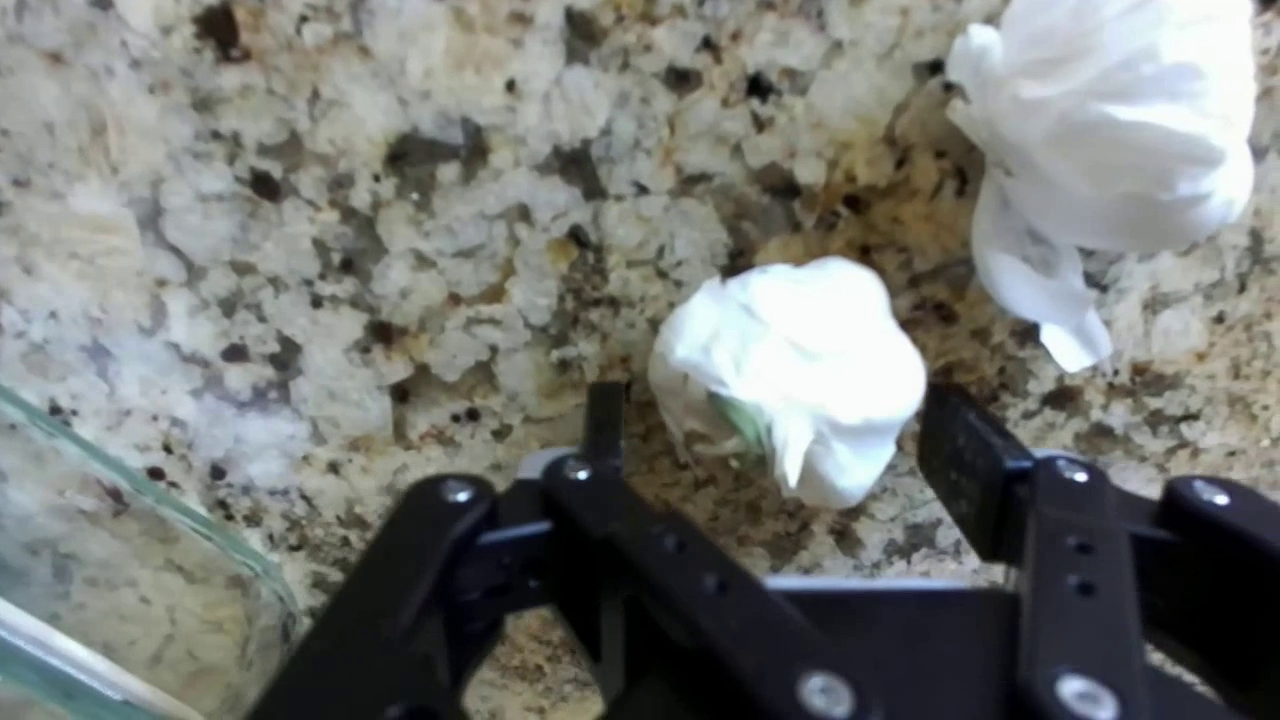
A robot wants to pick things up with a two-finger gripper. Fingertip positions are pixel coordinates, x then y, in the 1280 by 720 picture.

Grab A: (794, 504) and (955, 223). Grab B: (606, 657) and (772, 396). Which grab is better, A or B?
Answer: A

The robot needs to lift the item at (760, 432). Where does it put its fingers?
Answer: [[613, 417], [941, 268]]

